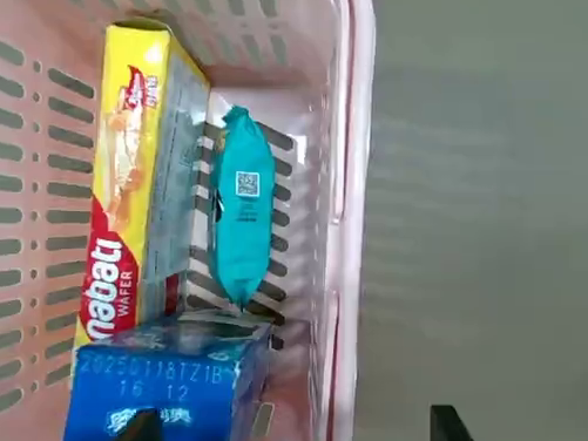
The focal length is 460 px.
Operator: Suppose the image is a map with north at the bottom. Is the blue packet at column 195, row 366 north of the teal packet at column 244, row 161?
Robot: yes
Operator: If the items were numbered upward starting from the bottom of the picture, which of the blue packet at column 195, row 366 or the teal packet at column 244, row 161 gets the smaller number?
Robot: the blue packet
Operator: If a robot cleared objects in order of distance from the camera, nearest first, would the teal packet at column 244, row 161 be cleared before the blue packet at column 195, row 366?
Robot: no
